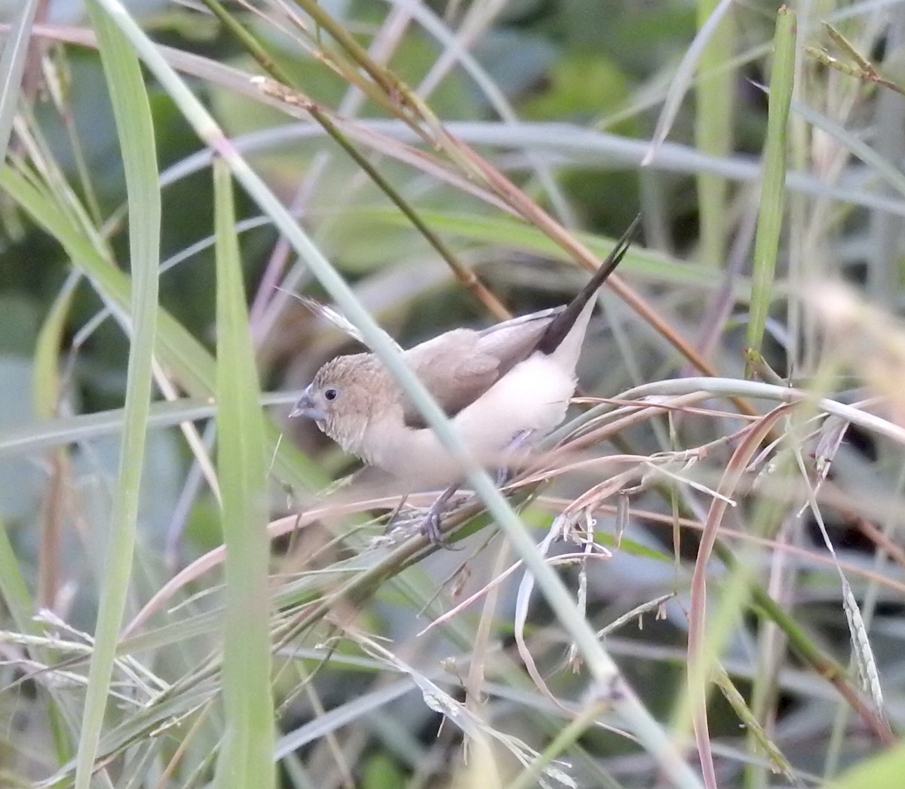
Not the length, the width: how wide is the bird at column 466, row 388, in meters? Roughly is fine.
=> Just about 0.04 m.
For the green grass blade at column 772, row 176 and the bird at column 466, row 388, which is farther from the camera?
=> I'd go with the bird.
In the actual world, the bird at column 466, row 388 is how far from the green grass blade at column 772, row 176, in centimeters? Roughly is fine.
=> Straight line: 13 cm.
